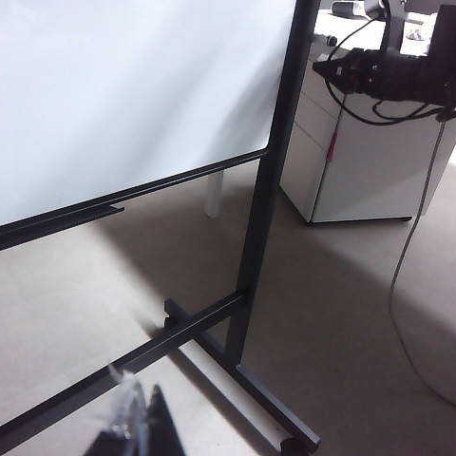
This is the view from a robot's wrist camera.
<question>What is the depth gap between the gripper fingertips and the whiteboard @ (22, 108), along the approach direction only in centimeters? Return JSON.</question>
<answer>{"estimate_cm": 37.6}</answer>
